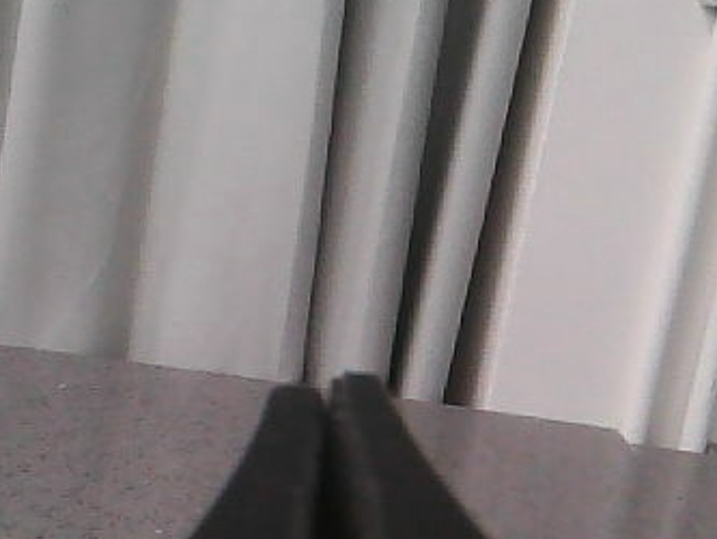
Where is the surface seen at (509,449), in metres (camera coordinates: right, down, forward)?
(0.109, 0.129, 0.787)

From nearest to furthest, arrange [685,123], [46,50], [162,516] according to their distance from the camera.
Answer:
[162,516] < [46,50] < [685,123]

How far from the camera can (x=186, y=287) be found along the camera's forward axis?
0.818 m

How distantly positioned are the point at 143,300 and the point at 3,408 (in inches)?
6.39

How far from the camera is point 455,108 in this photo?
0.808 metres

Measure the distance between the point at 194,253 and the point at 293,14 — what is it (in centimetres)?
19.9

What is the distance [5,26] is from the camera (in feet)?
2.477

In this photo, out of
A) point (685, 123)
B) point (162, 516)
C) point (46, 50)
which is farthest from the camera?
point (685, 123)

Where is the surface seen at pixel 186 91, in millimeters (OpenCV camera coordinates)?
(-131, -135, 792)

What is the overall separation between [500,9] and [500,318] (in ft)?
0.786

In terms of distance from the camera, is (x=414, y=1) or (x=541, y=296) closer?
(x=414, y=1)

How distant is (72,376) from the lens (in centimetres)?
76.6

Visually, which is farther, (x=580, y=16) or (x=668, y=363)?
(x=668, y=363)

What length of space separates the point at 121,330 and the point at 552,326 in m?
0.338

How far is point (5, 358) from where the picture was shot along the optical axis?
0.773 meters

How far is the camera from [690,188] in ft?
2.594

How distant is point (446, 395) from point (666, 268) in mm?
203

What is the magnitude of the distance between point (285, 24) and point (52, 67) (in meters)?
0.170

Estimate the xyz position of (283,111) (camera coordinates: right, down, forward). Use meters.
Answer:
(-0.056, -0.117, 0.771)

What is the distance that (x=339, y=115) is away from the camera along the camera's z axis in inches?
31.23

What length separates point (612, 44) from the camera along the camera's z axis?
78.0 centimetres

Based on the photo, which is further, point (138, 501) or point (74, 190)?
point (74, 190)

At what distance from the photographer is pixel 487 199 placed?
826 millimetres
